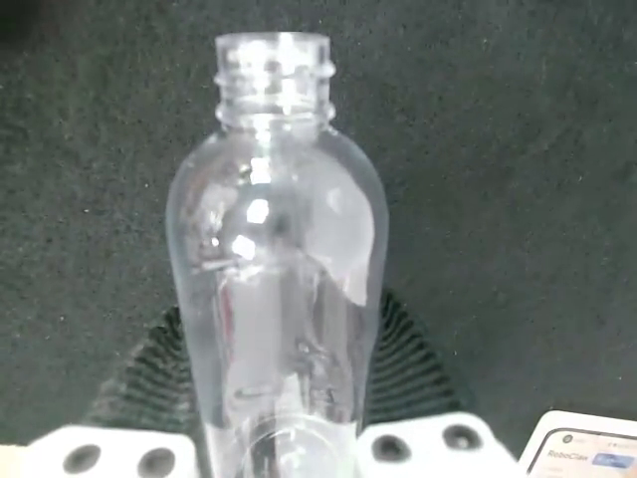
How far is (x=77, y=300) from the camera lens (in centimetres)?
18.7

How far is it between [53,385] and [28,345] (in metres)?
0.022

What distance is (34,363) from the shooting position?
19.8 cm

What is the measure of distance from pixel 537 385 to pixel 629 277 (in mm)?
67

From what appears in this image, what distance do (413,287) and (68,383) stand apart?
16.0 centimetres

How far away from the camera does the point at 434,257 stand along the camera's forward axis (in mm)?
197

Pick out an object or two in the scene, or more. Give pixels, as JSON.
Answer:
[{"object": "uncapped bottle", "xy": [280, 229]}]

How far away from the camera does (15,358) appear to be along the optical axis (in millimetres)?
197

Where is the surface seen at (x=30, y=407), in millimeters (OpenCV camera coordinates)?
(-129, 78, 206)

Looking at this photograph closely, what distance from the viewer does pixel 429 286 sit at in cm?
20.1

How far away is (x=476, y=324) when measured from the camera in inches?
8.29

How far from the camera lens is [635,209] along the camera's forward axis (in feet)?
0.635

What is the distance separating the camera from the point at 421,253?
0.641 feet

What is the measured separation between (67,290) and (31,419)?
7.2 centimetres

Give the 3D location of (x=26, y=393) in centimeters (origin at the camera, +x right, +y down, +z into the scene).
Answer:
(-12.9, 7.1, 20.3)
